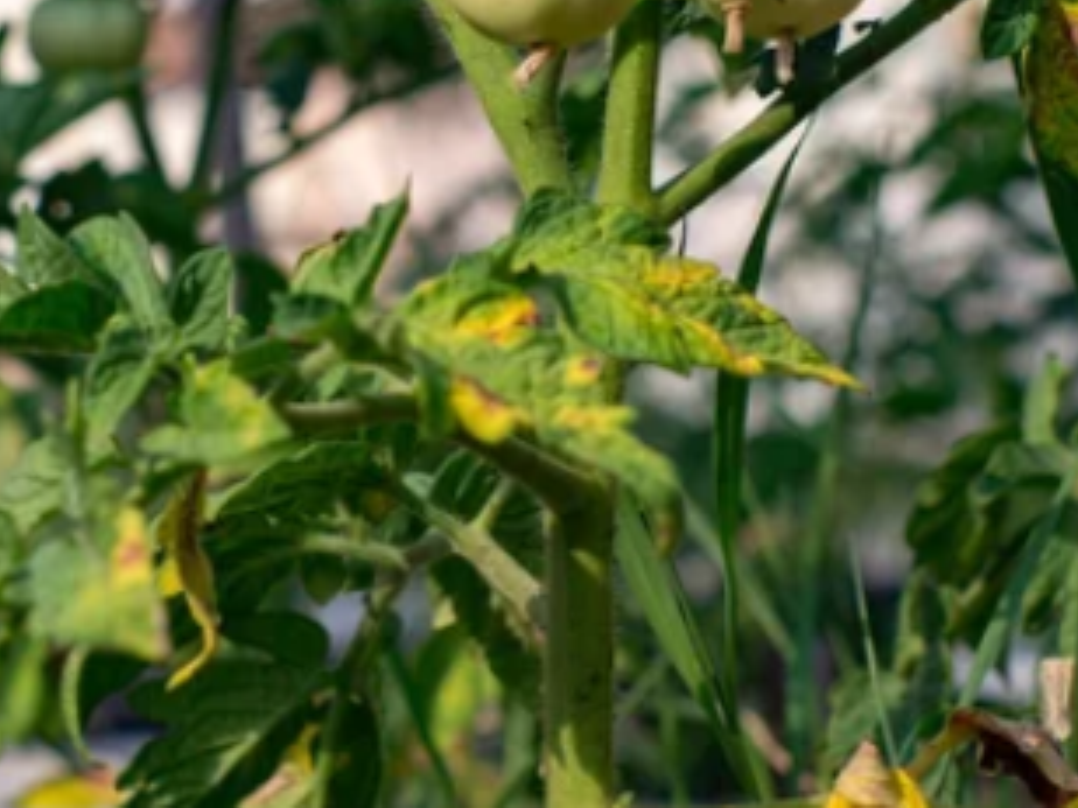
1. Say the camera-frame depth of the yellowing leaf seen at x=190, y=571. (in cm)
91.6
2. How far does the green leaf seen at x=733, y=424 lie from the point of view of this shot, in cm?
107.6
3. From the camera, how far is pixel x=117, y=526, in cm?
82.1
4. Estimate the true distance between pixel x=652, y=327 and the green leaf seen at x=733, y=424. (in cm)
21.5
